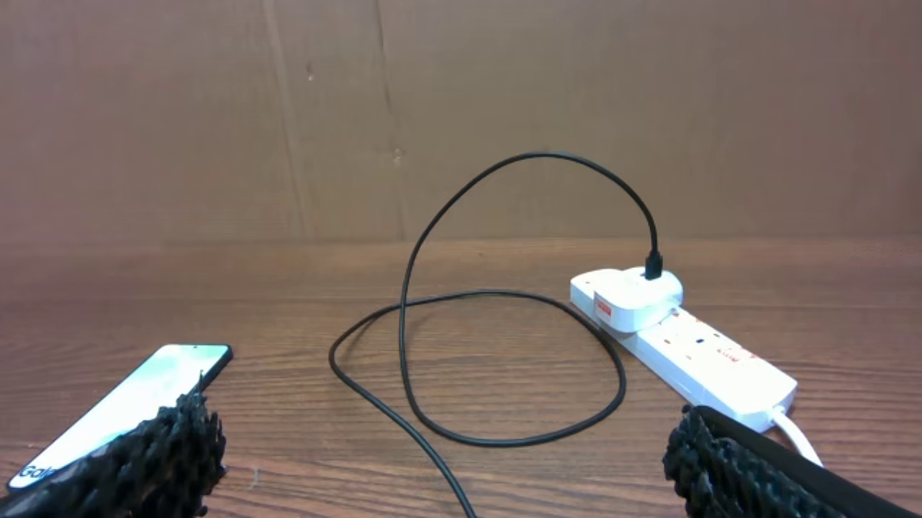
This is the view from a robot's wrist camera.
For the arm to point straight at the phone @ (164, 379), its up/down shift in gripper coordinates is 19.1 cm down.
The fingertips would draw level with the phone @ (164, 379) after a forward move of 24.7 cm.
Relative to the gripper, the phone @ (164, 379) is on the left.
